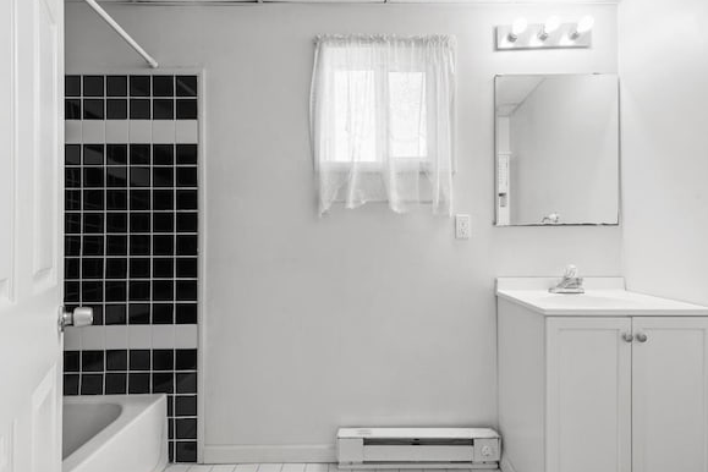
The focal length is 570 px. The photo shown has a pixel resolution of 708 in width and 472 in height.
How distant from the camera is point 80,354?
106 inches

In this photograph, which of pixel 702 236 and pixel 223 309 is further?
pixel 223 309

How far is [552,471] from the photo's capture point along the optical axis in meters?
2.01

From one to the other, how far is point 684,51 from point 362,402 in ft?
6.56

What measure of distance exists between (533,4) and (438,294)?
145 centimetres

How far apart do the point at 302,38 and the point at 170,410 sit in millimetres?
1857

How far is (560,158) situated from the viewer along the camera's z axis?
2.68 meters

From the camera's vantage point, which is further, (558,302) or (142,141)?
(142,141)

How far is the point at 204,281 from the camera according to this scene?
8.85 feet

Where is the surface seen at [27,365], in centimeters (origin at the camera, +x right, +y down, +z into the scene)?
(-54, 22, 96)

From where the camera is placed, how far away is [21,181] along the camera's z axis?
3.05ft

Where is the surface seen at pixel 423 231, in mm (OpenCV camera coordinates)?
(332, -20, 2717)

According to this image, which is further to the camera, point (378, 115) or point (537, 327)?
point (378, 115)

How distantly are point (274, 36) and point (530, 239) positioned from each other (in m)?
1.56

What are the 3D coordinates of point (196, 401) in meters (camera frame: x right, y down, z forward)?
(-0.74, 0.78, 2.69)

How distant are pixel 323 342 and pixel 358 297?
0.89 ft

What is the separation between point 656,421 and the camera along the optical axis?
2.01m

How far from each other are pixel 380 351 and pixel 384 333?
3.5 inches

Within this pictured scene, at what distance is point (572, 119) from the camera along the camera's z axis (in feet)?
8.81

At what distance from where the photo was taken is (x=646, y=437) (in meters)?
2.01

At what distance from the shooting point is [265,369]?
2.71 meters
